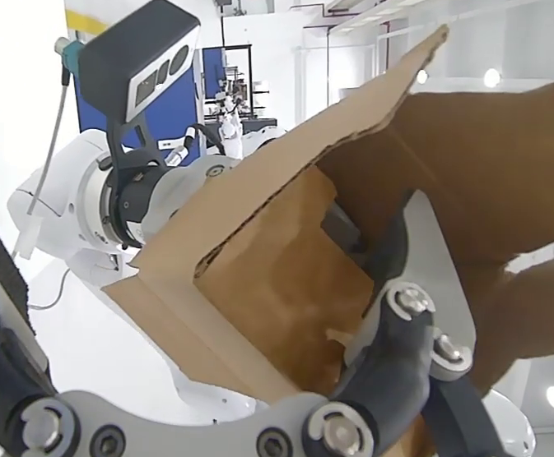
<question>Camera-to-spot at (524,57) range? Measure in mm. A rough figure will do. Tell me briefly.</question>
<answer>Maybe 5439 millimetres.</answer>
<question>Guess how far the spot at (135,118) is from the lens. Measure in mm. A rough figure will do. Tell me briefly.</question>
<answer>Close to 229 millimetres.</answer>
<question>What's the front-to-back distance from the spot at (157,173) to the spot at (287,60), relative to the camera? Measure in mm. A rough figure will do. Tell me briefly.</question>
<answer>Estimated 6933 millimetres.</answer>
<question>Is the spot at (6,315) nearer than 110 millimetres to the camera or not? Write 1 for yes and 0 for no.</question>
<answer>1</answer>
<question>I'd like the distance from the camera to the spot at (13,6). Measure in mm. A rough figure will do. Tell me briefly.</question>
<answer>It's about 369 millimetres away.</answer>
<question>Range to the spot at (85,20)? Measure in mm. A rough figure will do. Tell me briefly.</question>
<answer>Estimated at 2045 millimetres.</answer>
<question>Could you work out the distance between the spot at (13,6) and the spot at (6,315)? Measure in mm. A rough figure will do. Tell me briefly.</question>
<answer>Just about 467 millimetres.</answer>
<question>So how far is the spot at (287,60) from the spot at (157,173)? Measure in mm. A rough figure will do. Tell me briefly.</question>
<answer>Looks like 7588 millimetres.</answer>
